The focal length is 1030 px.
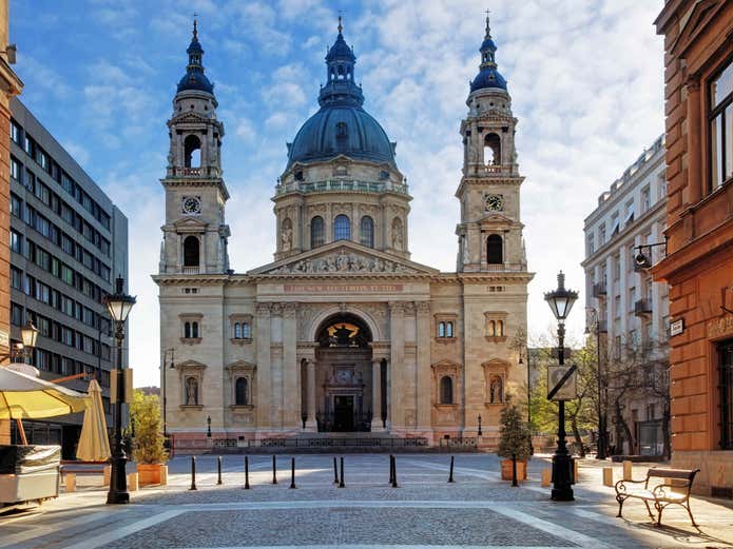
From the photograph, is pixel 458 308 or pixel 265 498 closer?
pixel 265 498

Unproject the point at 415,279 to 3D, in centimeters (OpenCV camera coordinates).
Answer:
(372, 40, 7875)

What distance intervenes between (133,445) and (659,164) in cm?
3937

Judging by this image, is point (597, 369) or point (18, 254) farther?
point (18, 254)

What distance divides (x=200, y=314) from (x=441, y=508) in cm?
6005

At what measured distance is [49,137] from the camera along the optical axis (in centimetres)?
7257

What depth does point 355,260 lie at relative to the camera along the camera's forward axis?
79059mm

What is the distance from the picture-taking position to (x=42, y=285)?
71.0m

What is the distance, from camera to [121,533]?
15.7 m

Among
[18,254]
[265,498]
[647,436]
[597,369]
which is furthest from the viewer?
[18,254]

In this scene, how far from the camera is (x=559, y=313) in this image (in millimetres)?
22843

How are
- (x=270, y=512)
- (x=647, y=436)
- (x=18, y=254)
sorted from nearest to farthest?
1. (x=270, y=512)
2. (x=647, y=436)
3. (x=18, y=254)

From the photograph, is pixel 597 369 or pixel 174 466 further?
pixel 597 369

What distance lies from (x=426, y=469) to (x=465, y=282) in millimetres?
39104

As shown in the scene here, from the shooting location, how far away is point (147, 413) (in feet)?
96.3

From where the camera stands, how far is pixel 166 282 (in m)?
78.0

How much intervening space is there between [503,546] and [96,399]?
37.6ft

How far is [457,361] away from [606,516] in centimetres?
6126

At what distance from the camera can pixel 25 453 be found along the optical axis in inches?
727

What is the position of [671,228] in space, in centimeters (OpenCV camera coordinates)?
(657, -100, 2219)

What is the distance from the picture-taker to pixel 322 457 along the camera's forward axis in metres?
57.9

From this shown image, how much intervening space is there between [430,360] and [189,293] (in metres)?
19.2

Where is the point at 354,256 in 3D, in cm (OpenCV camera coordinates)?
(-90, -138, 7918)
